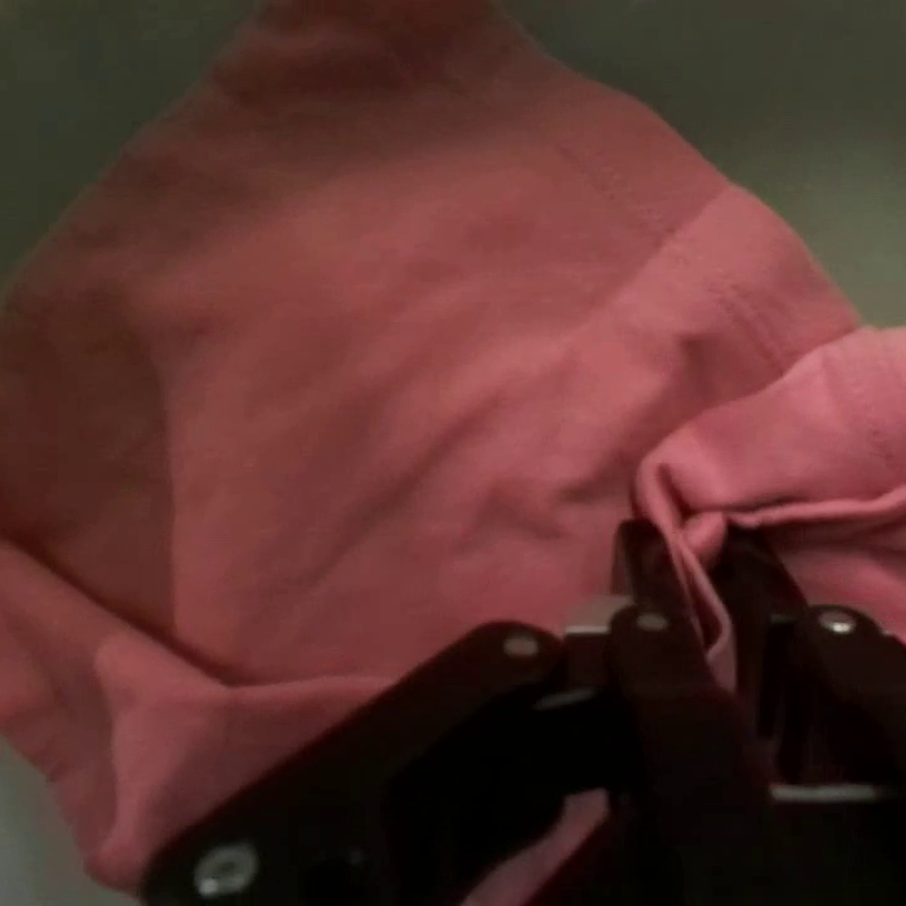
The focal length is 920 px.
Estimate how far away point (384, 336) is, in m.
0.172
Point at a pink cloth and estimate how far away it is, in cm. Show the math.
Location: (405, 285)
Edge pixels: (6, 736), (627, 99)
Size in pixels = √((627 − 6)² + (736 − 99)²) = 890 px
Physical size ≈ 16.7 cm
Depth = focal length × physical size ÷ size in pixels = 920 × 16.7 ÷ 890 = 17.3 cm
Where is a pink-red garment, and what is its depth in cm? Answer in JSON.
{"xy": [858, 461], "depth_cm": 15.5}
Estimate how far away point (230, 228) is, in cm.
17.3
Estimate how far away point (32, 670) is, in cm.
17.7
